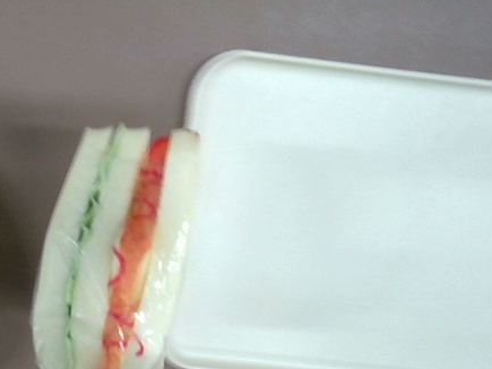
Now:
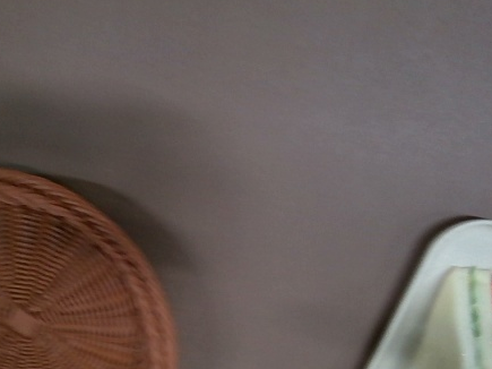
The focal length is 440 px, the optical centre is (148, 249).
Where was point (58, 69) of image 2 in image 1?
out of view
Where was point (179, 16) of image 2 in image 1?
out of view
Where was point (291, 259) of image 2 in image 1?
[67, 140]
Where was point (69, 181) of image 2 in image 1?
out of view
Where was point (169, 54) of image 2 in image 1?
out of view
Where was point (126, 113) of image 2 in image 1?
out of view
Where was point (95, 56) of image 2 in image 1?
out of view
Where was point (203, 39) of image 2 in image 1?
out of view
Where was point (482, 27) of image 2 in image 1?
out of view
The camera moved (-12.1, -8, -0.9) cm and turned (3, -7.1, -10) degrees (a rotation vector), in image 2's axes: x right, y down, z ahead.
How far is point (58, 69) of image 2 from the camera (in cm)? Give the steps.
In image 1: out of view, so can't triangulate
Depth ≈ 34.5 cm
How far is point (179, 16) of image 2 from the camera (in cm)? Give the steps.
In image 1: out of view, so can't triangulate
Depth ≈ 31.5 cm
